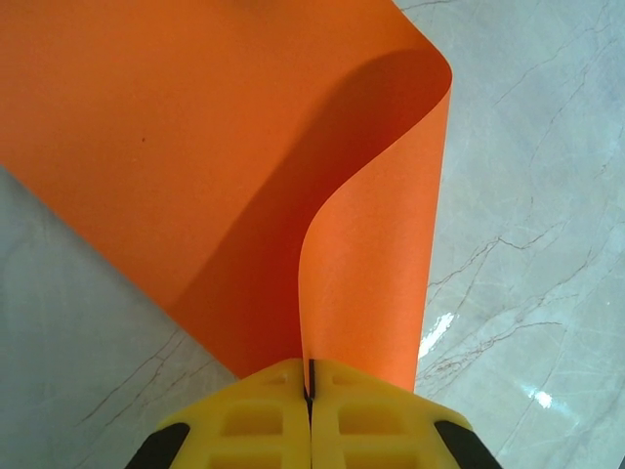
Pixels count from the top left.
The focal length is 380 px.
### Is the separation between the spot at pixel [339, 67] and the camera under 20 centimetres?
Yes

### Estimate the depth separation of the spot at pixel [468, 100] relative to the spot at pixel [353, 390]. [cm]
Around 5.2 centimetres deeper.

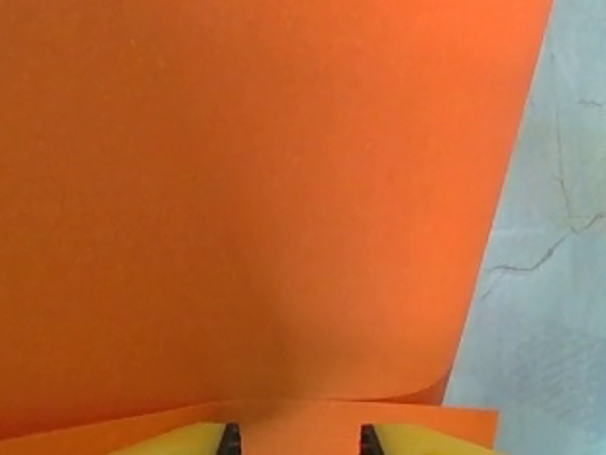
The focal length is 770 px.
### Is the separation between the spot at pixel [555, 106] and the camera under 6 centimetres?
No

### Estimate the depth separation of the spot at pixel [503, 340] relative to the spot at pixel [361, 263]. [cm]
Around 4.4 centimetres deeper.

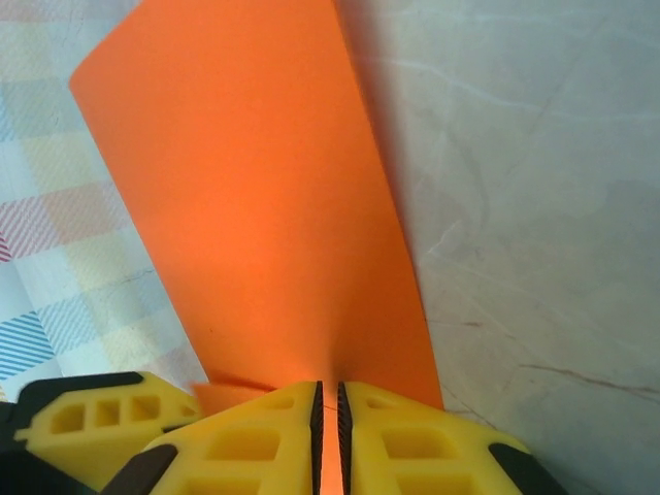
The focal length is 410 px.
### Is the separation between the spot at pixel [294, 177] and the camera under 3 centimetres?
No

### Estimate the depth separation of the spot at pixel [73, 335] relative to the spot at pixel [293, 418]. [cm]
Around 32.8 centimetres deeper.

